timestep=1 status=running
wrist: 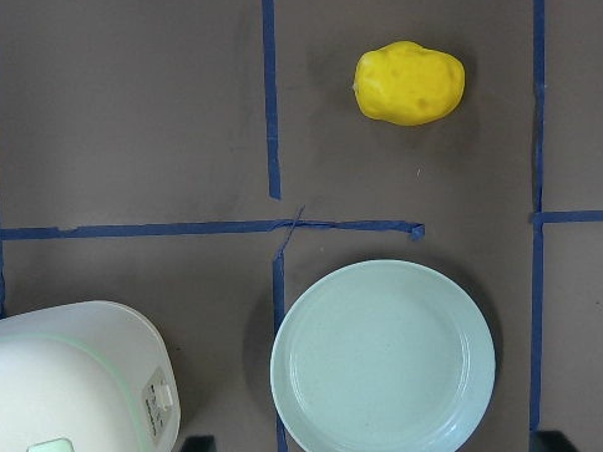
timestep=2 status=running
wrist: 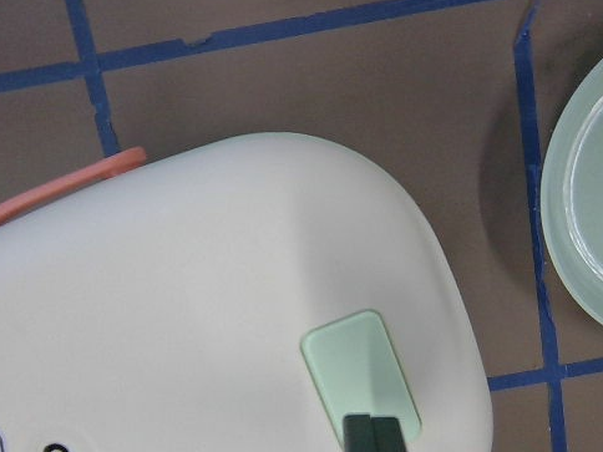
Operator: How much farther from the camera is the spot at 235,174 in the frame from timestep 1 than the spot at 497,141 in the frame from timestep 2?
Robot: 17.4 cm.
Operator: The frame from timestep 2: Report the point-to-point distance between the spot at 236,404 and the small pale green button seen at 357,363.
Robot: 3.9 cm.
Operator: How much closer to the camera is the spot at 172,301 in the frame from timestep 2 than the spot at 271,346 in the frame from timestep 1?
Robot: 35.2 cm.
